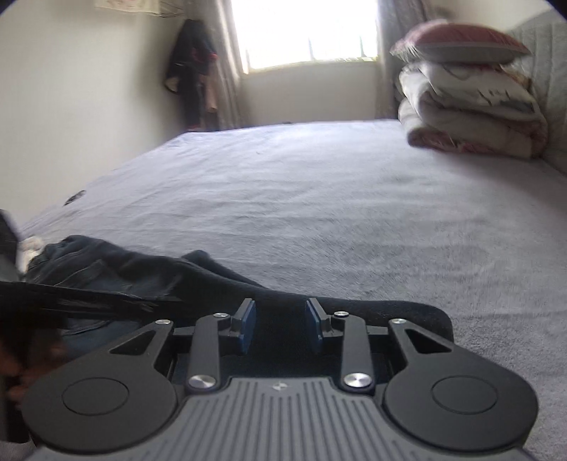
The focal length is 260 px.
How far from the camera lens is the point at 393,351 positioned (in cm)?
7.4

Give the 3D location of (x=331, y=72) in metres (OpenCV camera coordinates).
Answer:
(0.482, -1.570, 2.076)

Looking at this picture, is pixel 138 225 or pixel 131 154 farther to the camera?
pixel 131 154

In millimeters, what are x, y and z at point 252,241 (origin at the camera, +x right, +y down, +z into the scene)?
(-38, 1, 364)

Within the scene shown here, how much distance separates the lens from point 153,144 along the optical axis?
2.123m

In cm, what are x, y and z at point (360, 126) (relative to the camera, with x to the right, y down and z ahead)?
(38.9, -55.1, 115.6)

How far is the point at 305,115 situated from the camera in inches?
92.86

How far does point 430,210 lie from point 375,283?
0.661 feet

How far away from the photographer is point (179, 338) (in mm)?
82

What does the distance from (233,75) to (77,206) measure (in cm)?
214.4

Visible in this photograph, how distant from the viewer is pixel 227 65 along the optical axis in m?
2.153

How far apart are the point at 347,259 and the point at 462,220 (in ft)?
0.680

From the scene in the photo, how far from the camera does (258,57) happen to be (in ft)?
7.381

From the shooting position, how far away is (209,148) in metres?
1.133

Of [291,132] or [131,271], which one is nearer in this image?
[131,271]

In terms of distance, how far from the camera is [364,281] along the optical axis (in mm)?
262

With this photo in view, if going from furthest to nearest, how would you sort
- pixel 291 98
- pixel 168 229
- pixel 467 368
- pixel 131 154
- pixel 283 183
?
pixel 291 98
pixel 131 154
pixel 283 183
pixel 168 229
pixel 467 368

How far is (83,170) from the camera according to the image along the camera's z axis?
149.0 centimetres

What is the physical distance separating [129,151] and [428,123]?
215.2cm

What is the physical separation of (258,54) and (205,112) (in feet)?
2.765

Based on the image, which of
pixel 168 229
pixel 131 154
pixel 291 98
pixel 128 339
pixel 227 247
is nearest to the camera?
pixel 128 339

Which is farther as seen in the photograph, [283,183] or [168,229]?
[283,183]

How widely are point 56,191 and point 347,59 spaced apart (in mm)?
2627
